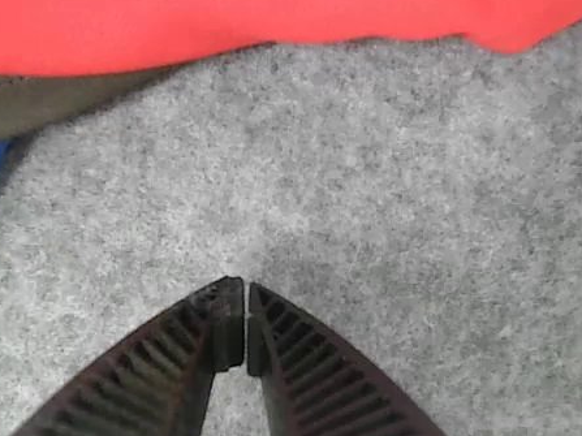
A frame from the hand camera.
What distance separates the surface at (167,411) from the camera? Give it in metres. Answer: 0.089
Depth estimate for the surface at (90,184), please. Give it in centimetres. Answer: 14.1
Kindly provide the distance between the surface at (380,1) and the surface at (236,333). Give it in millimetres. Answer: 79
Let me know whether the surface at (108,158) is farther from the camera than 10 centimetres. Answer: Yes.
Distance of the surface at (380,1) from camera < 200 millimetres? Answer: Yes.
